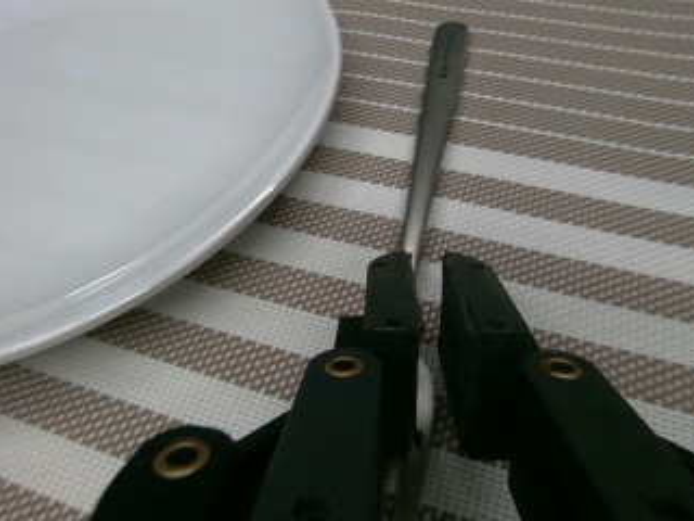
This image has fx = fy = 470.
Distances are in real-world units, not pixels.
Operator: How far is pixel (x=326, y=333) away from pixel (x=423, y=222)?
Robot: Around 4.1 centimeters.
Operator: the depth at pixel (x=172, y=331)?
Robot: Around 12.4 centimeters.
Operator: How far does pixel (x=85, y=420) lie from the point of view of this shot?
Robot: Around 11.4 centimeters.
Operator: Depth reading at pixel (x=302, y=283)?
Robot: Around 12.7 centimeters.
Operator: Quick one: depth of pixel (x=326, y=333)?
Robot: Around 11.8 centimeters.
